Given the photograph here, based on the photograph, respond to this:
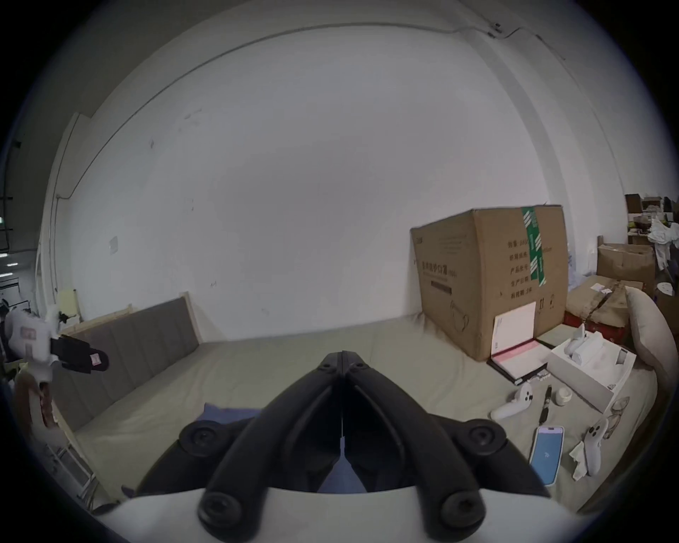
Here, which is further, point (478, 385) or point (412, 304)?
point (412, 304)

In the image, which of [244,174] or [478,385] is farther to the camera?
[244,174]

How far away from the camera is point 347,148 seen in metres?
1.046

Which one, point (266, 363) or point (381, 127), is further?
point (381, 127)

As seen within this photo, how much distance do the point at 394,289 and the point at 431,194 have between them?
61.0 centimetres

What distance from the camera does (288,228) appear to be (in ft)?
3.606

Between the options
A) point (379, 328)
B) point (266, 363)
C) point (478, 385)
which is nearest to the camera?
point (478, 385)

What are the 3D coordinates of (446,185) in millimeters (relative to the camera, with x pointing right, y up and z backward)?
(649, 523, -1039)

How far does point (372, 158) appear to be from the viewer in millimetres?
1048

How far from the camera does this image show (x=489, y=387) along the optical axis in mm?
390

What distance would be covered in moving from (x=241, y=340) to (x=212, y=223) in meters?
0.777

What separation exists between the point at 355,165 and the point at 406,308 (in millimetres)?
881

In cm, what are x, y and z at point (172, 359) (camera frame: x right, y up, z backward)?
(-98.6, -51.9, -83.7)

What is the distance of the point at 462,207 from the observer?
3.423 feet

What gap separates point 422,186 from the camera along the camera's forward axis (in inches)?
41.37

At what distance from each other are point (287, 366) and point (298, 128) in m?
1.324

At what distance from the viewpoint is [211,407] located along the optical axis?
19.26 inches

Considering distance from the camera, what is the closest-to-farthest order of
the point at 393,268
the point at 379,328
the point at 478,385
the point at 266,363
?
the point at 478,385 → the point at 266,363 → the point at 379,328 → the point at 393,268

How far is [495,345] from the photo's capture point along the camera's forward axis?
1.647ft

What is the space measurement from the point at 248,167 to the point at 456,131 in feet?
4.609

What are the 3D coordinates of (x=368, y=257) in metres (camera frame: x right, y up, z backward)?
(0.162, 0.081, -1.106)

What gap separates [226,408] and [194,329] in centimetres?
90.8

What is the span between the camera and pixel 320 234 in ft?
3.606
